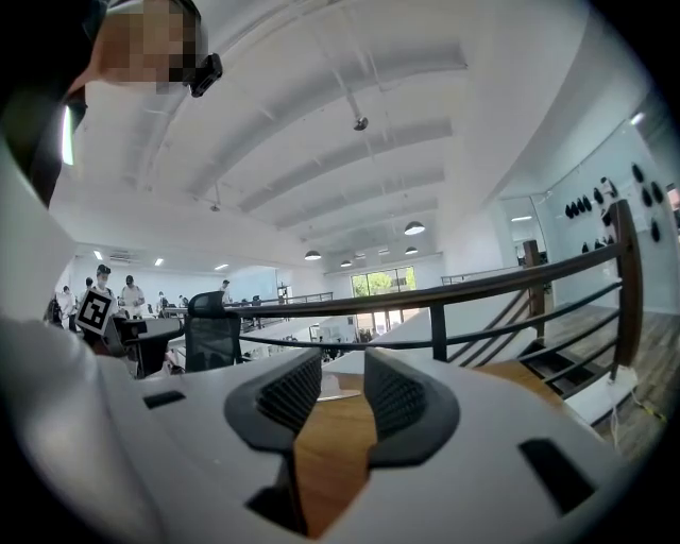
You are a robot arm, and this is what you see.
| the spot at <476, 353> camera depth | 5.1 ft. |
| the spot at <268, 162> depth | 9.2 ft. |
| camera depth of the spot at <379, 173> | 11.6 ft. |
